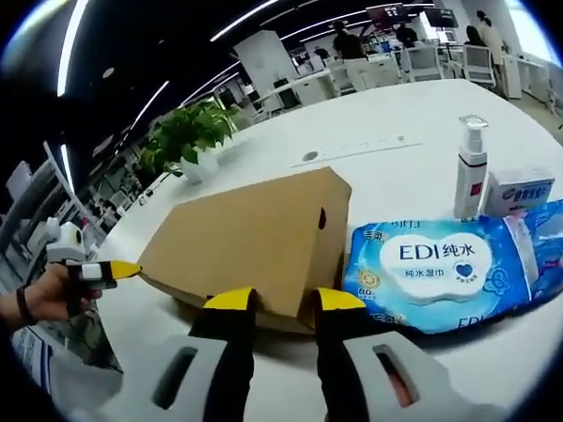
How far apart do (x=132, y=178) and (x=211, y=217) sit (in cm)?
628.1

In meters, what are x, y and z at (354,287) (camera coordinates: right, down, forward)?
(0.054, 0.057, 0.132)

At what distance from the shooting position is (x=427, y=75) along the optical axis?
1369 mm

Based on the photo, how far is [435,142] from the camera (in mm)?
276

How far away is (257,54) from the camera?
13.925ft

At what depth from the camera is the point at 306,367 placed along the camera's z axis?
142 millimetres

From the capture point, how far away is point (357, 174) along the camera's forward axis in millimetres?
319

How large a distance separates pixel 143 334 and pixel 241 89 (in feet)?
20.22

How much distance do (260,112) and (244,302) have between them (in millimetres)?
4361

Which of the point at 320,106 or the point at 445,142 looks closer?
the point at 445,142

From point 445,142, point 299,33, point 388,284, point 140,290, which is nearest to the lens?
point 388,284

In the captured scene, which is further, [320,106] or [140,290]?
[320,106]

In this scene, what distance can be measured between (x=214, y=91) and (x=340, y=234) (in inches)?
245.81

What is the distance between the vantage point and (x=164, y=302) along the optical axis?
0.964 ft

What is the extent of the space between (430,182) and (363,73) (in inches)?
99.97

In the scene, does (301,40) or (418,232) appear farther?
(301,40)

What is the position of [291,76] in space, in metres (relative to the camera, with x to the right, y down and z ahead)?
(0.277, -3.711, 4.565)

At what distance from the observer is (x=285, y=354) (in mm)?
161

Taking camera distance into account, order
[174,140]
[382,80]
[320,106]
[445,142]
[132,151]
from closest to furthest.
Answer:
[445,142]
[174,140]
[320,106]
[382,80]
[132,151]

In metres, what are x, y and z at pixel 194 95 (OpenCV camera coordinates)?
(-2.596, -3.376, 4.698)

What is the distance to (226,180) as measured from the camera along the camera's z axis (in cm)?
57.8

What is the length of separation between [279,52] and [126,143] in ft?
17.00

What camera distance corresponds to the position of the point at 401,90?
0.56m
